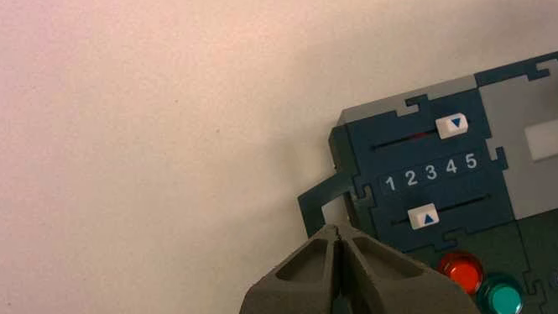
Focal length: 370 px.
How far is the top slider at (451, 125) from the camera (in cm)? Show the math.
Real size ≈ 2.0 cm
Opposite edges: (437, 130), (466, 121)
Apparent size = √((466 - 437)² + (130 - 121)²) = 30 px
Depth = focal length × real size / apparent size = 370 × 2.0 / 30 = 24.7 cm
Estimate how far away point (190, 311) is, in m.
0.34
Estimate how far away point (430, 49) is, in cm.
34.6
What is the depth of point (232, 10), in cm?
34.8
